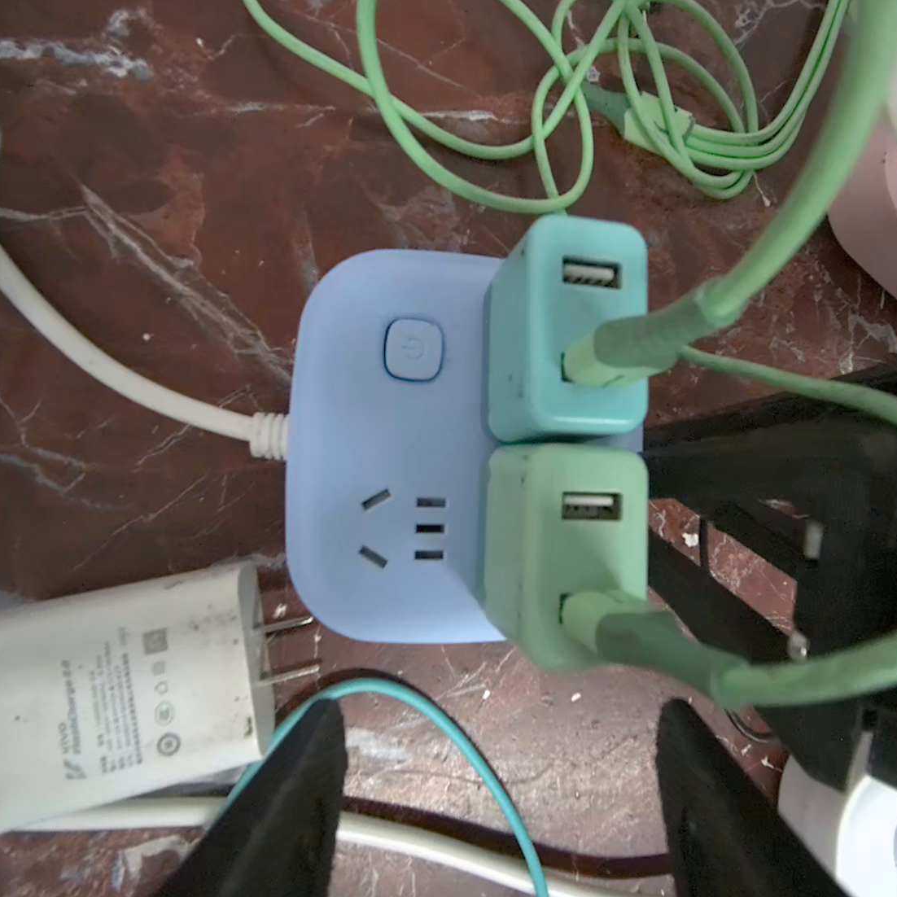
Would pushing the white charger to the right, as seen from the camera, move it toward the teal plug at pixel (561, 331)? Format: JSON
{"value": "yes"}

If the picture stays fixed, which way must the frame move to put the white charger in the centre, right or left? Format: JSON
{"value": "left"}

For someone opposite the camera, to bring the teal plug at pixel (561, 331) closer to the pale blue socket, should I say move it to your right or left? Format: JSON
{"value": "right"}

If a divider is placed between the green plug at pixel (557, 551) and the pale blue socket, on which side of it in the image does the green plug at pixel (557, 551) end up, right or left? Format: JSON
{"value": "right"}

